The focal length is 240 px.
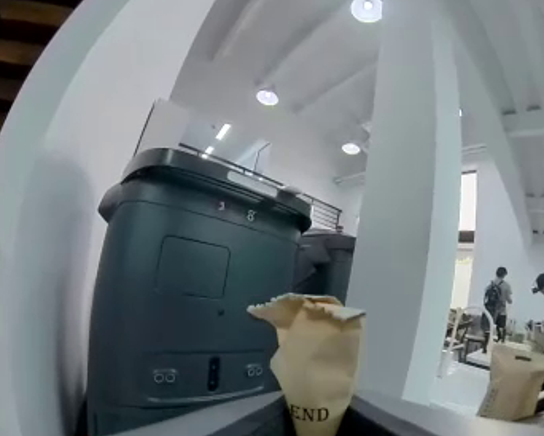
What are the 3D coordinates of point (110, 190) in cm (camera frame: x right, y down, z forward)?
(-40.2, -8.2, 57.2)

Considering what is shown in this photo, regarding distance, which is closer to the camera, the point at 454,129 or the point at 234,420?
the point at 234,420

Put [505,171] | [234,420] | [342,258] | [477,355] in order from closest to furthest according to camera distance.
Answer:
1. [234,420]
2. [342,258]
3. [477,355]
4. [505,171]

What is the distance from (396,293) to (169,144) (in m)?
1.721

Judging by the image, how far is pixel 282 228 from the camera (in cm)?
67.3

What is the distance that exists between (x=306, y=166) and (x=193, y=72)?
3.424m

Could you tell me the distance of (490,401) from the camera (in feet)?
0.307

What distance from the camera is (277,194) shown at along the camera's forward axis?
0.590 metres

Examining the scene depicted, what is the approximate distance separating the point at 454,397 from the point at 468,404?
7.5cm

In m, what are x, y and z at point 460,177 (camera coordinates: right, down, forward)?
(0.562, -0.151, 0.610)

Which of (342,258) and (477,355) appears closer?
(342,258)

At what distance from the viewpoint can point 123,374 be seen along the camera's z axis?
41.2 cm

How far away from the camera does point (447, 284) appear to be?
1.695 feet

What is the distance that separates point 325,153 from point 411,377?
6681 millimetres

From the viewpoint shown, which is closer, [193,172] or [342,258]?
[193,172]

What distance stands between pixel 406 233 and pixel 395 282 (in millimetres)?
129

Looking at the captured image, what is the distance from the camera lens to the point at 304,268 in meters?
1.011

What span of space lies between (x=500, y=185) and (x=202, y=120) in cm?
677.8

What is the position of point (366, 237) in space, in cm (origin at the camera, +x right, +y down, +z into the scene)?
(27.2, 5.1, 66.0)

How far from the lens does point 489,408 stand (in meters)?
0.092

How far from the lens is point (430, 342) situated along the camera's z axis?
1.504 feet

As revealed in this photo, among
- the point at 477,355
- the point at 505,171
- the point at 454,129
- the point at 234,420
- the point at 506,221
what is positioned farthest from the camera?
the point at 506,221

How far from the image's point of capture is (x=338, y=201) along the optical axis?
6796 millimetres
